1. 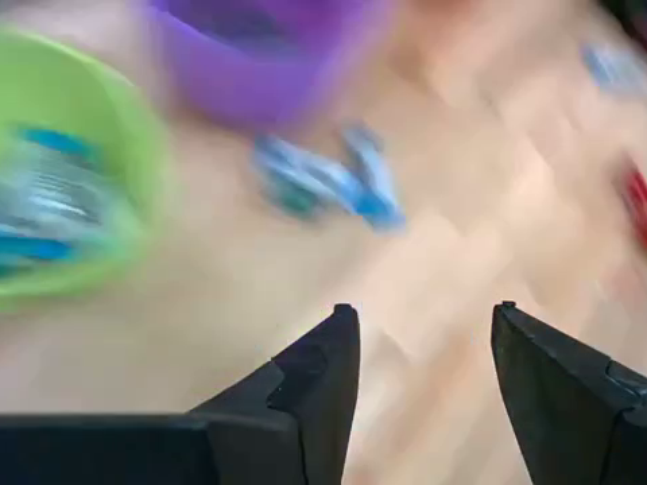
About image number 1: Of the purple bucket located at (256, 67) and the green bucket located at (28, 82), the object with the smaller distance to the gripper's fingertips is the purple bucket.
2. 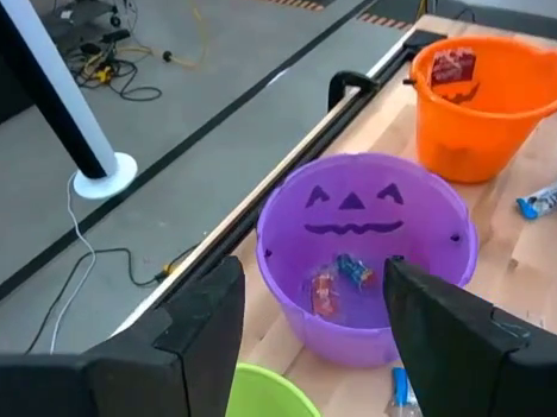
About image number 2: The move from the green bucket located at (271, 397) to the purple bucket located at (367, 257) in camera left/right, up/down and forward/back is 103 mm to the right, 81 mm up and 156 mm forward.
